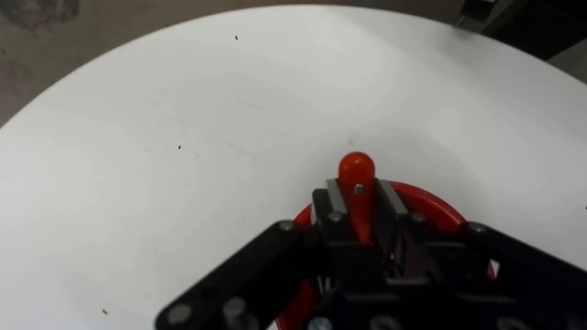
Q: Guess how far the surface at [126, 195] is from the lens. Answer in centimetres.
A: 33.7 centimeters
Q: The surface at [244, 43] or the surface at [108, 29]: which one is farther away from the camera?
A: the surface at [108, 29]
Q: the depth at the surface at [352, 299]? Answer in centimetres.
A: 8.0 centimeters
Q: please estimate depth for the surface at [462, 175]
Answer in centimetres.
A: 30.1 centimeters
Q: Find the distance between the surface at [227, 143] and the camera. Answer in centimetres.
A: 32.7 centimeters
